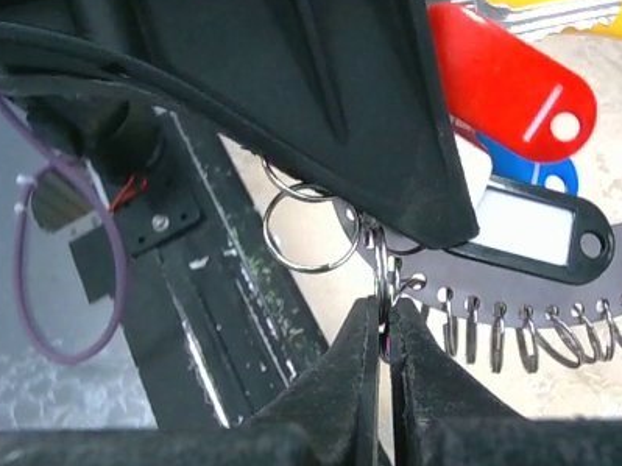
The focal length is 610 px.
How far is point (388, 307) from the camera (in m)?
0.132
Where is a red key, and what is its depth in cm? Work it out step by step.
Position in the image: (508, 89)
Edges: (476, 128), (526, 43)
Size in the image = √((526 − 476)² + (128 − 43)²) = 99 px
Actual size ≈ 2.1 cm
Depth = focal length × actual size ÷ size in the image = 610 × 2.1 ÷ 99 = 12.9 cm
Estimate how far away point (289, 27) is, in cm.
12.5
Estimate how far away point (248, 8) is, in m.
0.123
